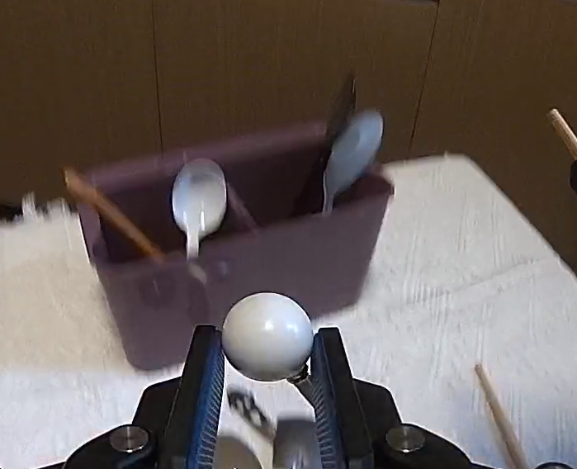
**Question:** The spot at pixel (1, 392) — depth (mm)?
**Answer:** 296mm

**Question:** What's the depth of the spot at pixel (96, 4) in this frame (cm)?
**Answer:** 73.1cm

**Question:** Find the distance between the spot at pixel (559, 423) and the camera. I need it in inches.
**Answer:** 12.2in

